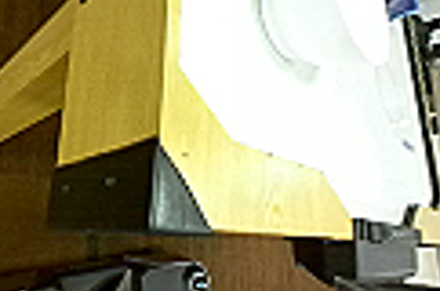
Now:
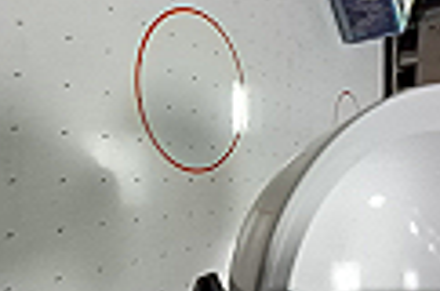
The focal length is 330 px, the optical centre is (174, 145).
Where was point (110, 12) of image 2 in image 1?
out of view
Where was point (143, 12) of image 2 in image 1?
out of view
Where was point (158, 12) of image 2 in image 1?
out of view
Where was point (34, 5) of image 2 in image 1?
out of view
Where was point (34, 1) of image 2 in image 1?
out of view
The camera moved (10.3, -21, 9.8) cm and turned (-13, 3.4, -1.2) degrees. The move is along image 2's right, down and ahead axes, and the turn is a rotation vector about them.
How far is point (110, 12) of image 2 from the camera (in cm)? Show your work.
Match in image 1: out of view, so can't triangulate
Estimated depth ≈ 19.2 cm
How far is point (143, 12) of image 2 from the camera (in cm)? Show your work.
Match in image 1: out of view, so can't triangulate
Estimated depth ≈ 21.0 cm
